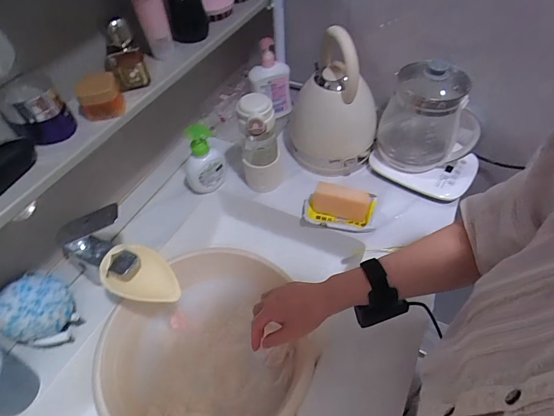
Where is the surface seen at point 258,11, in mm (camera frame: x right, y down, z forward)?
(-39, -412, 733)

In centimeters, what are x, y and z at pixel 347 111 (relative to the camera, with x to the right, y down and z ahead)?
(14.8, -20.1, 73.3)

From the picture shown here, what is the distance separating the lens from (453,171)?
2.441 ft

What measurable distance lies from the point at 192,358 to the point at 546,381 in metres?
0.541

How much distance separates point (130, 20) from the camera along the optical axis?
51.4 cm

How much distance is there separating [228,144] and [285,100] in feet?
0.598

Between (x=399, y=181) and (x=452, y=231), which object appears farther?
(x=399, y=181)

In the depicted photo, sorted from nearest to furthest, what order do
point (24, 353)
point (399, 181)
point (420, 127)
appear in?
point (24, 353) < point (420, 127) < point (399, 181)

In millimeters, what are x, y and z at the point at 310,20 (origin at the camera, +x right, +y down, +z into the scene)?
(87, -484, 904)

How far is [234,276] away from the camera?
68.9cm

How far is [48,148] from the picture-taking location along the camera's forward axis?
1.536ft

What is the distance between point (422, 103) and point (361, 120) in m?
0.139

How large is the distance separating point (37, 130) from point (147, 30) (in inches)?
9.57

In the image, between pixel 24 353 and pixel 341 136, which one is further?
pixel 341 136

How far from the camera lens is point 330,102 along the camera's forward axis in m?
0.724

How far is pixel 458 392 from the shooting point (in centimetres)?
32.9

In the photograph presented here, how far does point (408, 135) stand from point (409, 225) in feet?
0.617

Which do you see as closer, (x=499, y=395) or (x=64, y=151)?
(x=499, y=395)

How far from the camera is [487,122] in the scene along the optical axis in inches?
31.63

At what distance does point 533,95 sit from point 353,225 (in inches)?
20.92

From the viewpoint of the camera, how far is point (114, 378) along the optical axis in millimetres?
589

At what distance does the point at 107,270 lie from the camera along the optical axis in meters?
0.545

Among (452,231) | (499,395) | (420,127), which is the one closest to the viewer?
(499,395)
